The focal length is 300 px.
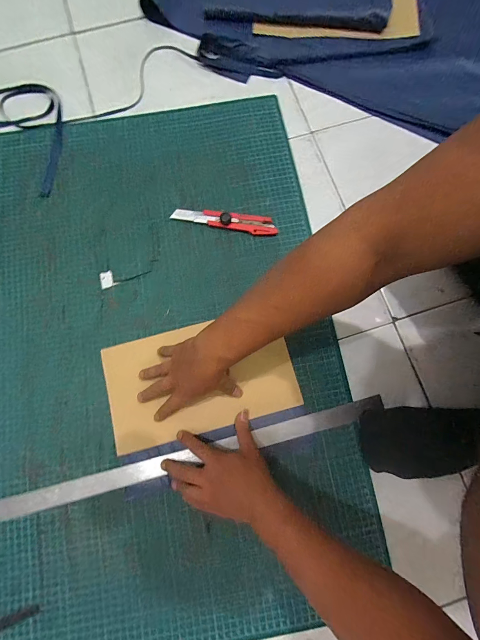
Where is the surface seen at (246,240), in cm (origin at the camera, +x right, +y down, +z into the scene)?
(1.2, -14.3, 54.6)

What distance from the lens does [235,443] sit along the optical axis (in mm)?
470

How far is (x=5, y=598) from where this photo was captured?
426 mm

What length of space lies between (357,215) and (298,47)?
2.102 feet

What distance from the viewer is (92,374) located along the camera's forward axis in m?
0.497

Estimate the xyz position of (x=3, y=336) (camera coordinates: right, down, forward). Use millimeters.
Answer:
(-390, 28, 501)

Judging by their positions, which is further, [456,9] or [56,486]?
[456,9]

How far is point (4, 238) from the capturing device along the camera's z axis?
538 mm

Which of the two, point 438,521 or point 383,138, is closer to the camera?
point 438,521

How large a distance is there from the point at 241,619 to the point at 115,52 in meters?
1.012

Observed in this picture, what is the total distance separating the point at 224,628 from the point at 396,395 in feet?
1.367

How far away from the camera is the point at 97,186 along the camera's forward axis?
56.5 cm

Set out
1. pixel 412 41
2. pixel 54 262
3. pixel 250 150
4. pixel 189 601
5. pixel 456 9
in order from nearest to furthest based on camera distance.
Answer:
pixel 189 601 < pixel 54 262 < pixel 250 150 < pixel 412 41 < pixel 456 9

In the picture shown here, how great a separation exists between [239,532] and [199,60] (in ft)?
2.846

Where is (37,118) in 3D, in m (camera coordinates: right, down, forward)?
(-0.394, -0.391, 0.591)

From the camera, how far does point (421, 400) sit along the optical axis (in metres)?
0.483

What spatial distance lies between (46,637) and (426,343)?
705mm

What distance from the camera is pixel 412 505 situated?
46.8 cm

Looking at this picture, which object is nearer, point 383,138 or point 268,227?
point 268,227

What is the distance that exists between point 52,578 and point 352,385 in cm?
52.6

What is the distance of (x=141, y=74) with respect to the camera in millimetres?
612

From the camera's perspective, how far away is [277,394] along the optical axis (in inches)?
19.32

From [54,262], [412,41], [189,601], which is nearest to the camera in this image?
[189,601]
